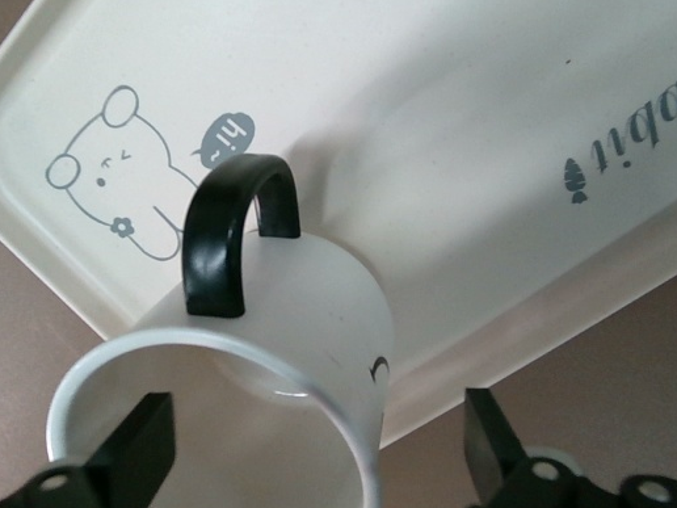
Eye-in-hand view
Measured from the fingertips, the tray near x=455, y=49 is 12.7 cm away.
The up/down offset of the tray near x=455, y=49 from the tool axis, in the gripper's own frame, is 11.6 cm up.
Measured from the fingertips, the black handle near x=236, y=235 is 6.7 cm away.
